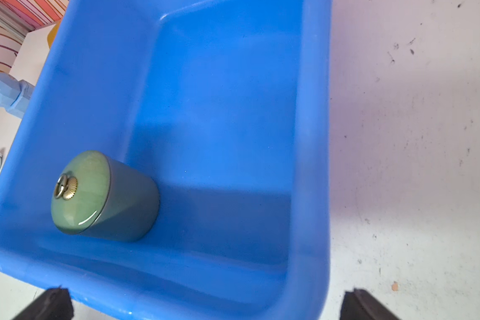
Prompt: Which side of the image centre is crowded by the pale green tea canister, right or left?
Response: left

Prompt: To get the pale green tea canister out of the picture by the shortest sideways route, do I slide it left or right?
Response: left

